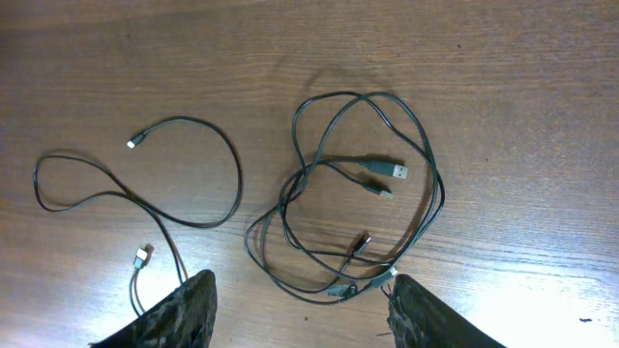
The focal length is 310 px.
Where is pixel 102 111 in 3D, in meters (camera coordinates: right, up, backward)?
(-0.270, 0.081, -0.411)

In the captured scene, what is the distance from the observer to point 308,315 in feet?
1.251

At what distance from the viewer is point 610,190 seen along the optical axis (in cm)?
28.1

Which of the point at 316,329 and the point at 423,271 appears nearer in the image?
the point at 423,271

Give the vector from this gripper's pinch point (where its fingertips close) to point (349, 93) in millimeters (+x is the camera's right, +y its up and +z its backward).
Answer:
(43, 114, -217)

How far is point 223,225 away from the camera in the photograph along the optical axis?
391mm

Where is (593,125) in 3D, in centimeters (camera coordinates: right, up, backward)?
(25.5, 4.3, -27.6)

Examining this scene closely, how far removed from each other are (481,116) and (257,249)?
28.4 centimetres

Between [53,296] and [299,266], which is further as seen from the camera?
[53,296]

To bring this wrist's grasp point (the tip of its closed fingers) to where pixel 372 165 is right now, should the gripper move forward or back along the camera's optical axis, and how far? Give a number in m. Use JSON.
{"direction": "forward", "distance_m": 0.231}

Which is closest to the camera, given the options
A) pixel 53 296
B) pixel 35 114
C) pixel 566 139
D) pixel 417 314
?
pixel 417 314

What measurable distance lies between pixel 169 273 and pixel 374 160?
12.34 inches

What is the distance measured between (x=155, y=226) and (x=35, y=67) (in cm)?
27.7

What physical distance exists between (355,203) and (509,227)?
0.152 metres

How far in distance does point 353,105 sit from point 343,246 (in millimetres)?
155

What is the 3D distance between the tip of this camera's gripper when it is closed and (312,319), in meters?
0.320

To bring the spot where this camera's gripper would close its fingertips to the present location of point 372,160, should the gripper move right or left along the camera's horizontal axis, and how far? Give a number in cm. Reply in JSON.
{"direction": "right", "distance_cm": 6.9}

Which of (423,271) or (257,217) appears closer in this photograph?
(423,271)

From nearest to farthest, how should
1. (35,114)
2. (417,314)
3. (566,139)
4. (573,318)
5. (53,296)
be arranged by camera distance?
(417,314) < (566,139) < (573,318) < (35,114) < (53,296)

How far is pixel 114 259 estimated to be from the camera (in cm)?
44.7

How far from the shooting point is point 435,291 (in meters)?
0.336

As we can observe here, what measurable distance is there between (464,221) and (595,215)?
111 millimetres

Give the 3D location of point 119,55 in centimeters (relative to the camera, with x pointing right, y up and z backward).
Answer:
(-23.5, 14.8, -39.1)

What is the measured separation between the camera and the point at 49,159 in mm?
448

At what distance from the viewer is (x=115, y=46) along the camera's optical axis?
390mm

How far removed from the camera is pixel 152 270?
1.419 feet

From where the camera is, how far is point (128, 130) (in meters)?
0.405
